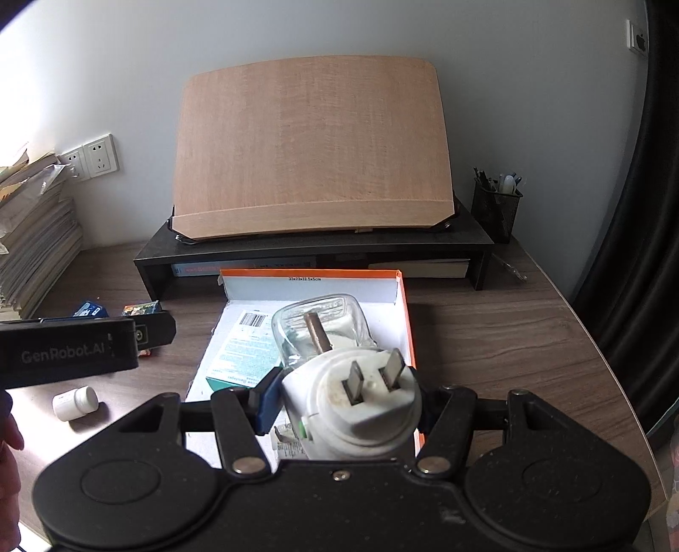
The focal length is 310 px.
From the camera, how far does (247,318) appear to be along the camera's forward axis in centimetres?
33.9

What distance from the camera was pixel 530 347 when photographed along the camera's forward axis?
0.33 meters

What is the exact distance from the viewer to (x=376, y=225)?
1.249 feet

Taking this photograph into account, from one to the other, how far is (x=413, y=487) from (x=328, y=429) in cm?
4.0

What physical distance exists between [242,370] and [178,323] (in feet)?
0.54

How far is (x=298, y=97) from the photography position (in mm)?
378

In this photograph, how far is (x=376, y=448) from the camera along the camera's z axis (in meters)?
0.09

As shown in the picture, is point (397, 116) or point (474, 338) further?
point (397, 116)

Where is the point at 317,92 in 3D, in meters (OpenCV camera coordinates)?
(-0.031, -0.286, 0.377)

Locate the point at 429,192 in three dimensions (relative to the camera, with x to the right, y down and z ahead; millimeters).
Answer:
(118, -138, 392)

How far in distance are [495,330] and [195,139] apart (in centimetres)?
48.1

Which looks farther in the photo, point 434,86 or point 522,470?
point 434,86

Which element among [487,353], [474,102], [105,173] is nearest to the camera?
[487,353]

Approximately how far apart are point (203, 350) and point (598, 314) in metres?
0.86

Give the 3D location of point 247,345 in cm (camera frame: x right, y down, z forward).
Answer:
(-9.2, 4.7, 30.7)

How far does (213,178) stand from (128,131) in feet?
0.92

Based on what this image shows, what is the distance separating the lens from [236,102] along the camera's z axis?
37.8 centimetres

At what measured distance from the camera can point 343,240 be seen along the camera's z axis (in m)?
0.38

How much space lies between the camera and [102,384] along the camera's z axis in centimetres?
30.0

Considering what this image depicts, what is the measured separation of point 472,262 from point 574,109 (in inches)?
17.10

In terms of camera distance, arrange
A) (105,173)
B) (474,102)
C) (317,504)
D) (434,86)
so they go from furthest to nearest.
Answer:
(105,173)
(474,102)
(434,86)
(317,504)

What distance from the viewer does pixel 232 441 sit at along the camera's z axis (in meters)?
0.07

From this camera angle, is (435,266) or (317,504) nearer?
(317,504)
